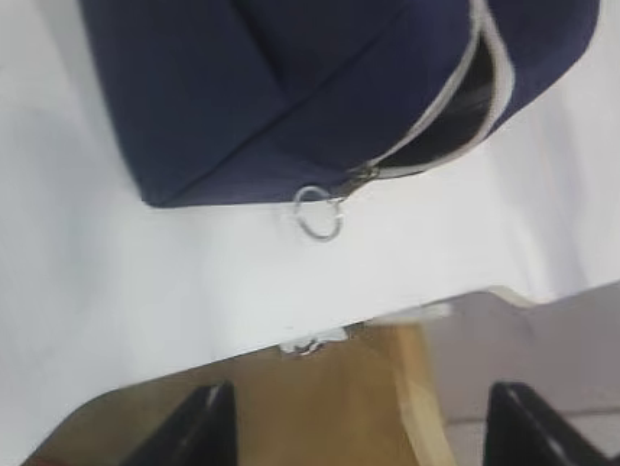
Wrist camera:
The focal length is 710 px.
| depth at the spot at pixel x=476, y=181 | 56 centimeters. |
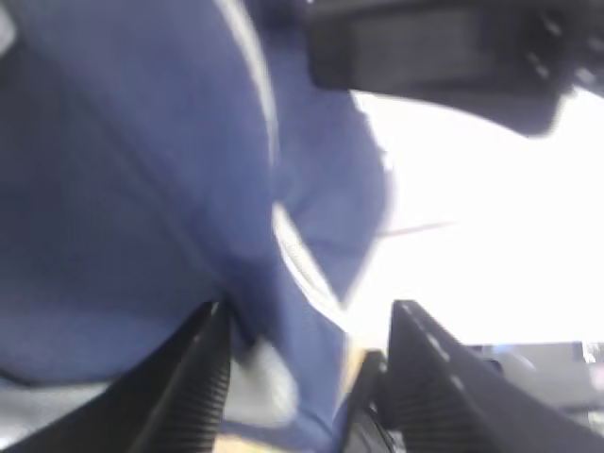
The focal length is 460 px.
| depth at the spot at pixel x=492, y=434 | 6 centimeters. |
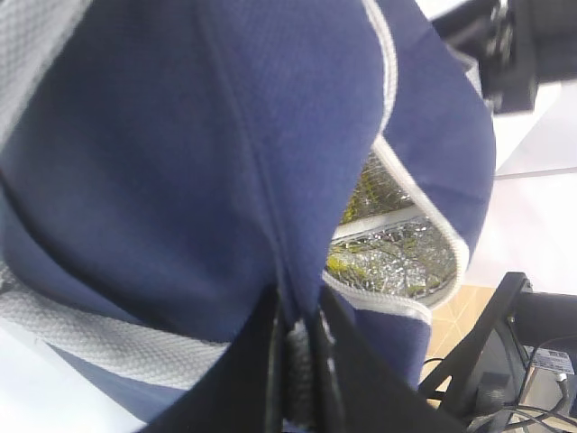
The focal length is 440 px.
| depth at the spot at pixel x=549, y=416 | 59 centimeters. |
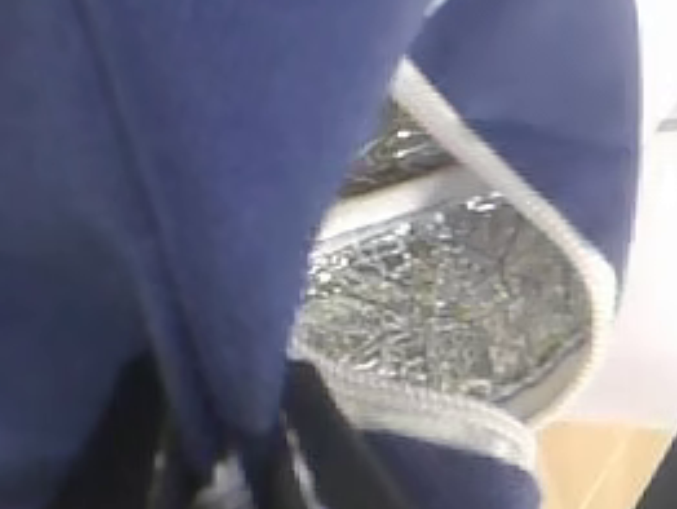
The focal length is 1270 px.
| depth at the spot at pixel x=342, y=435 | 10 centimeters. |
